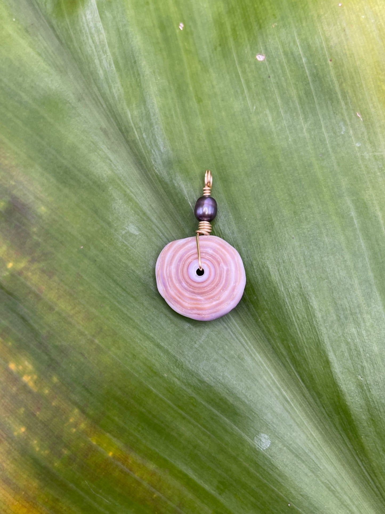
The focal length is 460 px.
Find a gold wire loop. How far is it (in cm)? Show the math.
Position in the image: (204, 225)
Opposite edges: (199, 268), (209, 169)
Apparent span = sqrt((209 - 199)^2 + (268 - 169)^2) = 100 px
True span: about 2.1 cm
Depth = focal length * true span / apparent span = 460 * 2.1 / 100 = 9.7 cm
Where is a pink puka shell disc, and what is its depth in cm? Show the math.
Position in the image: (202, 287)
Opposite edges: (156, 264), (243, 290)
Apparent span = sqrt((243 - 156)^2 + (290 - 264)^2) = 91 px
True span: about 1.9 cm
Depth = focal length * true span / apparent span = 460 * 1.9 / 91 = 9.6 cm
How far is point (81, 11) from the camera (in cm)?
10.2
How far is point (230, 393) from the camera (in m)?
0.097
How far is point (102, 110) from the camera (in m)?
0.103
